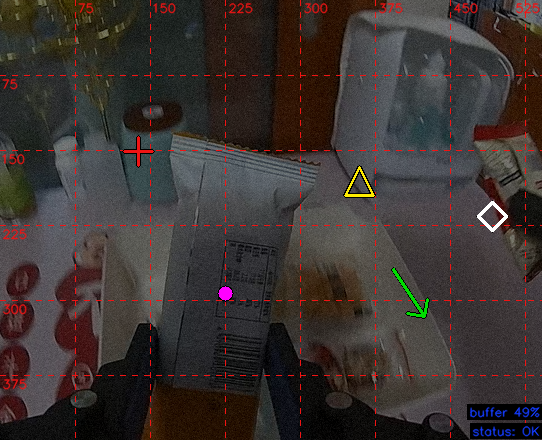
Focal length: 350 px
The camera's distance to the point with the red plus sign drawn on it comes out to 45.5 centimetres.
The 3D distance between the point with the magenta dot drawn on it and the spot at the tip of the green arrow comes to 28.5 centimetres.
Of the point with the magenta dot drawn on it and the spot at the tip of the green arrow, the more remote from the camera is the spot at the tip of the green arrow.
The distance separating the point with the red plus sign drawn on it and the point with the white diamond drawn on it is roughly 64.3 centimetres.
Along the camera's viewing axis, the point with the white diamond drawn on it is 59.0 centimetres out.
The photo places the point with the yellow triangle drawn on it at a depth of 55.4 centimetres.
